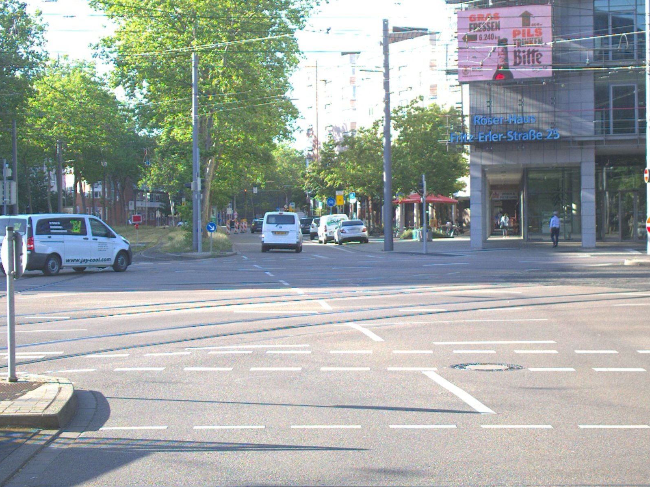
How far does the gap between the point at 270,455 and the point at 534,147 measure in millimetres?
54658

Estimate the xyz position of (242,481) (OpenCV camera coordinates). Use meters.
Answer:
(-0.48, 1.40, 8.21)

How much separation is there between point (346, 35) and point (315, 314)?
26.8 ft

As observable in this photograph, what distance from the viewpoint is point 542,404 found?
11648 mm

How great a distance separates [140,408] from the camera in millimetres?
11391

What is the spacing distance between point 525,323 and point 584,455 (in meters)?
10.8

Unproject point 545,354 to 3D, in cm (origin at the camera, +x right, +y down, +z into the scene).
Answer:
(251, 126, 1582)

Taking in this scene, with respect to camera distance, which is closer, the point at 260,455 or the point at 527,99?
the point at 260,455

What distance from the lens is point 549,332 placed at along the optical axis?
18371 mm

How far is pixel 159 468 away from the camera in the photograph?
8667 millimetres

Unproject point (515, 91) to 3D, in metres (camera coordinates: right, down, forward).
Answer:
(8.77, -6.95, 64.05)

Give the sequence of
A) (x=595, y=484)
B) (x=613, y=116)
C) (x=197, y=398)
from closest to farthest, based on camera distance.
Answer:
(x=595, y=484) < (x=197, y=398) < (x=613, y=116)

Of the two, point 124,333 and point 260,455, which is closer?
point 260,455

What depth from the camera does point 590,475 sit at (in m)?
8.44

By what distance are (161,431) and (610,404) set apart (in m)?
3.88

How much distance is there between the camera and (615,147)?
62.7m

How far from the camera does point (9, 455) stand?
9.04 meters

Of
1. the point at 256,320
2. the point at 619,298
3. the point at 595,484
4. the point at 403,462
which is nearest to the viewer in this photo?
the point at 595,484

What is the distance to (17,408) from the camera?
10.5m

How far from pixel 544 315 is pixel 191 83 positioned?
4810cm

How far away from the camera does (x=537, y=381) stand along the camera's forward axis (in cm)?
1342

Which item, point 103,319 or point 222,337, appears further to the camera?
point 103,319

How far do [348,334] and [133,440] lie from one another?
355 inches
